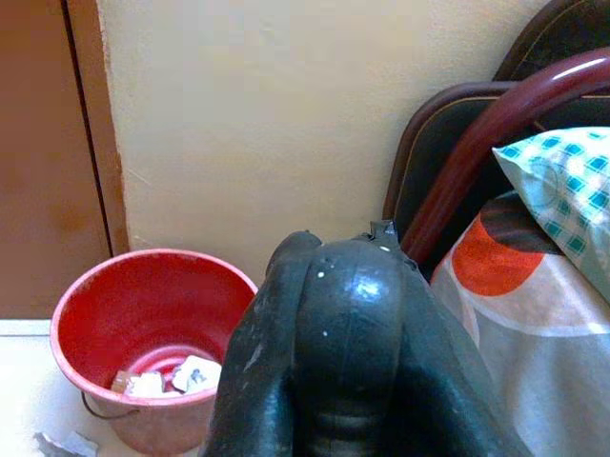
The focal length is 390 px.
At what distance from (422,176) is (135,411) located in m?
0.519

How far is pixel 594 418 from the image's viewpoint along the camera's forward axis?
352mm

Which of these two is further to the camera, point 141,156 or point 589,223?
point 141,156

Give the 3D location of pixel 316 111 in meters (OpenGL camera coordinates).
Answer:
(0.016, 0.160, -0.558)

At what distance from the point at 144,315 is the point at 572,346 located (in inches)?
26.08

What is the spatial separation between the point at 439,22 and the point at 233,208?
412 mm

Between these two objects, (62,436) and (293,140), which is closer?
(293,140)

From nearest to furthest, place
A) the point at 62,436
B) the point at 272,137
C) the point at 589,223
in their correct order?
the point at 589,223 → the point at 272,137 → the point at 62,436

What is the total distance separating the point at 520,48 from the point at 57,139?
0.651 metres

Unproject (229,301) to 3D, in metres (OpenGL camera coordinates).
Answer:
(-0.136, -0.139, -0.689)

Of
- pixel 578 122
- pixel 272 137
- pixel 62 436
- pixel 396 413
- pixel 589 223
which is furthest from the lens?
pixel 62 436

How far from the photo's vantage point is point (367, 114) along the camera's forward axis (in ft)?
1.864

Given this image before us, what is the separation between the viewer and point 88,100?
51.9 centimetres

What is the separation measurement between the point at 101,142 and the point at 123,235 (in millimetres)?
190

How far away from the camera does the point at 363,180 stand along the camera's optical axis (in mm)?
649

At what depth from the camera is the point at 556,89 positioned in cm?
44.3

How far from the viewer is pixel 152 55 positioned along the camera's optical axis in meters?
0.490

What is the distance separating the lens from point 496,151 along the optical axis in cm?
45.4

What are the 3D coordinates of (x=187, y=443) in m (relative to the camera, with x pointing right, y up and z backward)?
(-0.204, -0.379, -0.664)

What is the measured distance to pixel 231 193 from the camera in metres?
0.646

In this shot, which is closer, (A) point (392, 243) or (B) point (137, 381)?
(A) point (392, 243)

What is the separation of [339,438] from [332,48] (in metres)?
0.512

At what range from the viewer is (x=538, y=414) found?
0.392 metres
